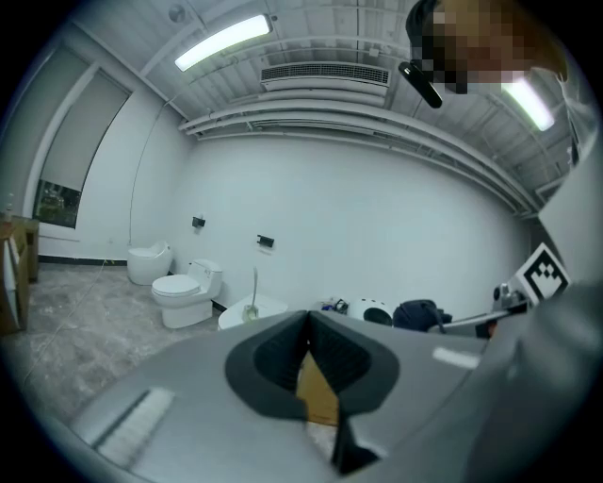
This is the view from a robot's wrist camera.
Length of the straight line joining pixel (400, 151) and pixel (399, 259), in meters? Leave out the unit. 1.31
the depth at pixel (392, 254), in meters? Leave out the unit. 1.33
What is the distance between the camera and pixel (203, 163), in meters? Leave out the unit. 2.00
How much more distant than pixel (270, 237) is pixel (226, 137), in meters? Leave out the unit. 0.39
